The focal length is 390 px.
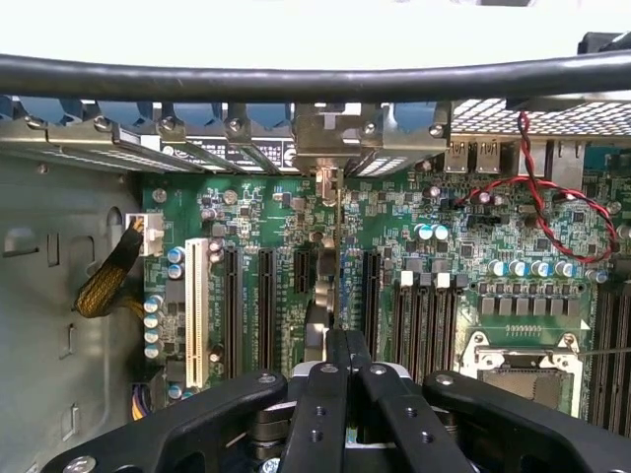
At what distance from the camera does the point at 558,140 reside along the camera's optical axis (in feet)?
0.641

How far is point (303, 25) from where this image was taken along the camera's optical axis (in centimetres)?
7.3

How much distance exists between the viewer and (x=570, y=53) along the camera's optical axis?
0.249 ft

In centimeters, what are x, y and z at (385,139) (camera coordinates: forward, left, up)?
(11.8, -2.1, 3.1)

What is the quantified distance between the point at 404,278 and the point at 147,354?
155 mm

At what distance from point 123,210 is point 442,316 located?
0.196 m

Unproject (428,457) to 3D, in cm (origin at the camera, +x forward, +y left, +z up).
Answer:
(7.1, -2.1, -4.0)

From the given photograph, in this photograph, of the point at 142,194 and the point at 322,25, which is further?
the point at 142,194

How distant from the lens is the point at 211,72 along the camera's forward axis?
2.89 inches

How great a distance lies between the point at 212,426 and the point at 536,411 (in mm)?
76

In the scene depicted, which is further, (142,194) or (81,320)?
(142,194)

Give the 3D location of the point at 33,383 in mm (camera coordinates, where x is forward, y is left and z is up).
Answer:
(153, 113, -57)

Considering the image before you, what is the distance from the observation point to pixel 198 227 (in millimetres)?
230

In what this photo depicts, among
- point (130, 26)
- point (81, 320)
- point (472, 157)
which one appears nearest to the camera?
point (130, 26)

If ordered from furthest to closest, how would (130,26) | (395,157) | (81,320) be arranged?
(81,320) > (395,157) > (130,26)

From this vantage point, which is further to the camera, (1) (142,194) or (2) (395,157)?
(1) (142,194)

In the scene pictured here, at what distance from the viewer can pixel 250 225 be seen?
0.755ft

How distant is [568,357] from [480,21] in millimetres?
228

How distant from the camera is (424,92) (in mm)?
76

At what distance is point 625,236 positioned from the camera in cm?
22.8

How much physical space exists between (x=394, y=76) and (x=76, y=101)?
0.090 m

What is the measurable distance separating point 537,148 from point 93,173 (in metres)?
0.225

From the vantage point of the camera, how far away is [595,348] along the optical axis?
23.5 cm
